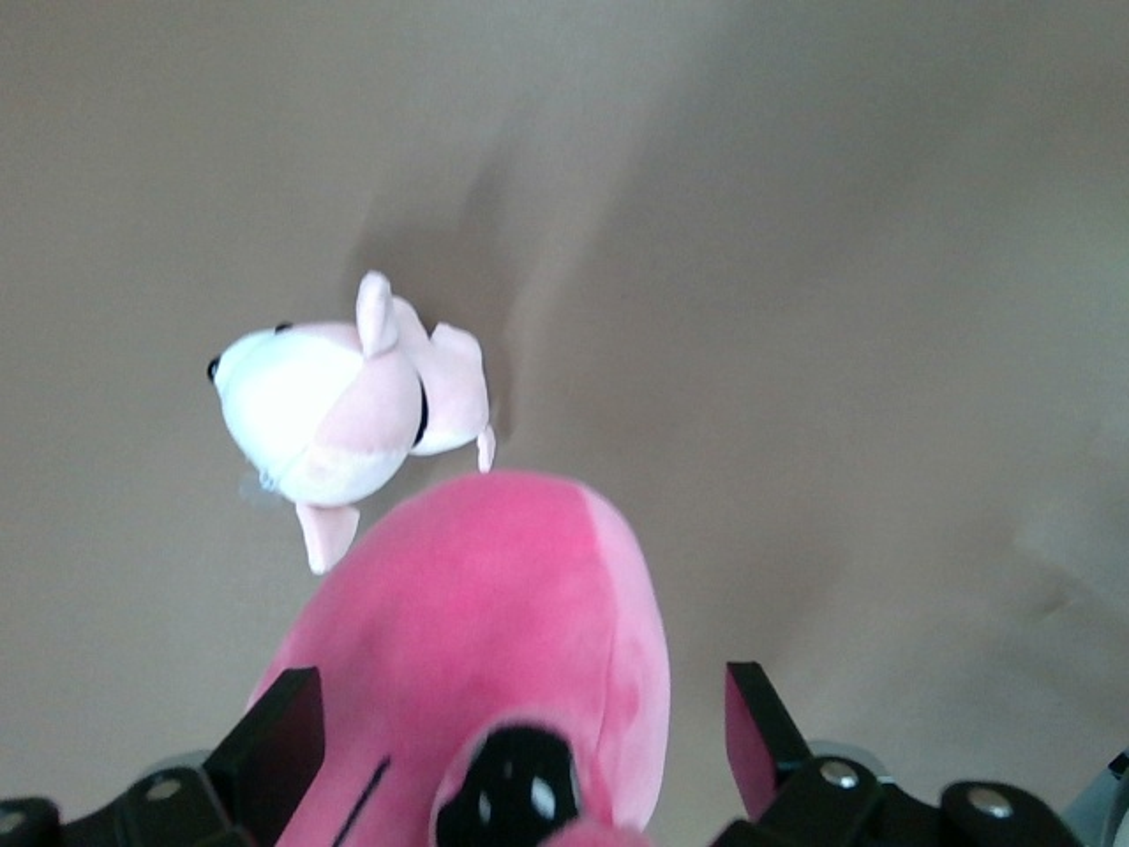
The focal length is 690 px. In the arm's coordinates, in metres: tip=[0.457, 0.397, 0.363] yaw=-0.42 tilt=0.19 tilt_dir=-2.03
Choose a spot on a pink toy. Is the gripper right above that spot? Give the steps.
Pink toy: pixel (484, 643)
Where the gripper would land: (530, 604)
Error right in the image ≈ -0.012 m
Error up in the image ≈ -0.007 m
Image right, in the arm's axes = (cos(yaw), sin(yaw)) = (cos(-0.42), sin(-0.42)) = (0.913, -0.408)
Image up, in the arm's axes = (-sin(yaw), cos(yaw)) = (0.408, 0.913)
Move = error right × image right + error up × image up = -0.012 × (0.913, -0.408) + (-0.007) × (0.408, 0.913) = (-0.014, -0.001) m
Target = tip + move = (0.457, 0.397) + (-0.014, -0.001) = (0.443, 0.396) m
Length of the move = √((-0.014)² + (-0.001)²) = 0.014 m
Lined up (within 0.02 m)? 0.014 < 0.02, so yes
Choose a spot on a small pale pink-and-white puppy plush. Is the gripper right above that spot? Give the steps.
Small pale pink-and-white puppy plush: pixel (327, 404)
Where the gripper would land: (530, 604)
Error right in the image ≈ -0.113 m
Error up in the image ≈ 0.012 m
Image right, in the arm's axes = (cos(yaw), sin(yaw)) = (cos(-0.42), sin(-0.42)) = (0.913, -0.408)
Image up, in the arm's axes = (-sin(yaw), cos(yaw)) = (0.408, 0.913)
Move = error right × image right + error up × image up = -0.113 × (0.913, -0.408) + 0.012 × (0.408, 0.913) = (-0.098, 0.057) m
Target = tip + move = (0.457, 0.397) + (-0.098, 0.057) = (0.359, 0.454) m
Length of the move = √((-0.098)² + 0.057²) = 0.113 m
Lined up (within 0.02 m)? 0.113 ≥ 0.02, so no
